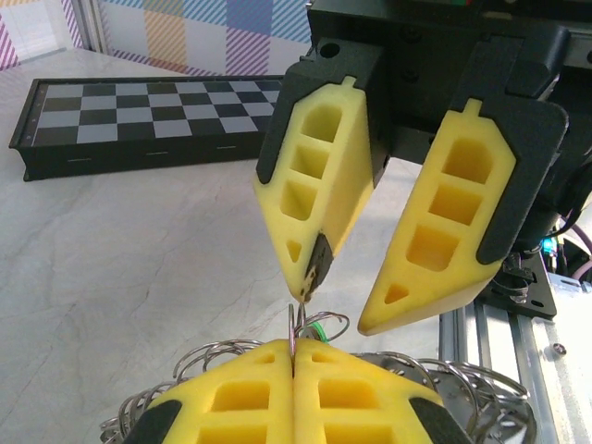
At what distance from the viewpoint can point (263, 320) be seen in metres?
0.29

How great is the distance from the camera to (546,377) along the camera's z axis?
0.28 meters

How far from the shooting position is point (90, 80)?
1.631 ft

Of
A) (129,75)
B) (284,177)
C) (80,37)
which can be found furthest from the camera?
(80,37)

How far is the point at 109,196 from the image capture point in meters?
0.38

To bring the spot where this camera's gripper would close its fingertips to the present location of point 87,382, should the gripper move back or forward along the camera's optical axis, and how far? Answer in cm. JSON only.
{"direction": "forward", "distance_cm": 14.4}

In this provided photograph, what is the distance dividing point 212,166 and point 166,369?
258 millimetres

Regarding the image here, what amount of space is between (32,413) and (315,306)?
0.668 feet

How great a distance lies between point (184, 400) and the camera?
0.06m

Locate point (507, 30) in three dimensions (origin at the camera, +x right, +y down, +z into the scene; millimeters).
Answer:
(54, -48, 89)

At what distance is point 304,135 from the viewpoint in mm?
106

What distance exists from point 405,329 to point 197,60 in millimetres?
659

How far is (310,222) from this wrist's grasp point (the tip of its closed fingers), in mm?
37

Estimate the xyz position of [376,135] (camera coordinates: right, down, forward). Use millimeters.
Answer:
(30, -30, 125)

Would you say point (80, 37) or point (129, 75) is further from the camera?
point (80, 37)

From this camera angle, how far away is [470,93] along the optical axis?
0.291ft

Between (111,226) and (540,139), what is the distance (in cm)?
35.3

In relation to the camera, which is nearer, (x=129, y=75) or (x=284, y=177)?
(x=284, y=177)

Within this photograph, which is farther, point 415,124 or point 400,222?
point 415,124

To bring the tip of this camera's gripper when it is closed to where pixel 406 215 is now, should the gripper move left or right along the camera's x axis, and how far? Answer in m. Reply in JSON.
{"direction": "right", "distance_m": 0.029}

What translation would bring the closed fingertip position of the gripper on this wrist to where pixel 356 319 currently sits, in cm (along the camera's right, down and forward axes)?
(5.4, 4.5, 20.8)

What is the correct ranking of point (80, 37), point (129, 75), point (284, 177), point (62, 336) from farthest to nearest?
point (80, 37), point (129, 75), point (62, 336), point (284, 177)

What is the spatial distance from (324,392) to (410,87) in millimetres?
98

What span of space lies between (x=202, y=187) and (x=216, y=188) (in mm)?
16

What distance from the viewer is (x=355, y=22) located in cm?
10.7

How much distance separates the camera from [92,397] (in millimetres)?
231

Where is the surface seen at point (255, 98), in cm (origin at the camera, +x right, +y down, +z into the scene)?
(-5.0, -17.7, 51.4)
